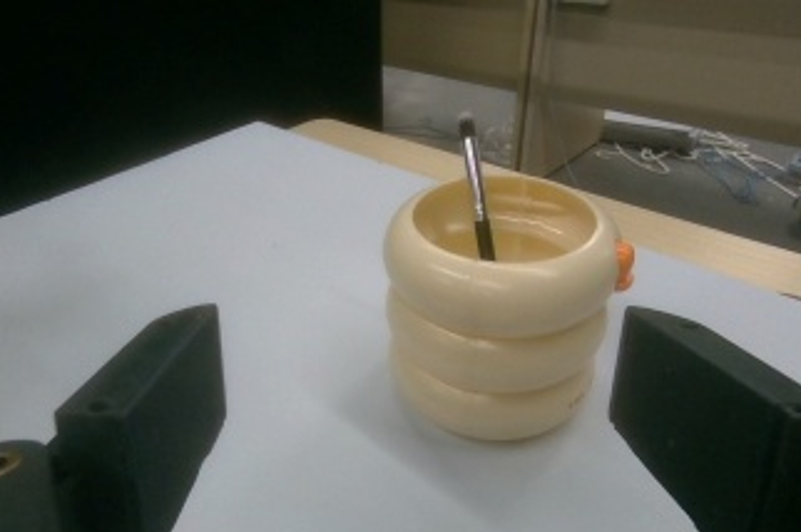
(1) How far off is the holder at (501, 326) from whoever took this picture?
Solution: The holder at (501, 326) sits about 21 cm away.
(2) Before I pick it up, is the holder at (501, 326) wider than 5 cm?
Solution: yep
